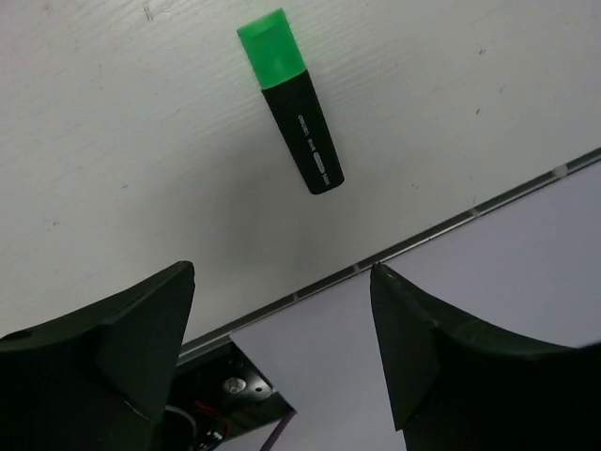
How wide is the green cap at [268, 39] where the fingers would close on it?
2.5 centimeters
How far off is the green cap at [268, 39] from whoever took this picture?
18.6 centimeters
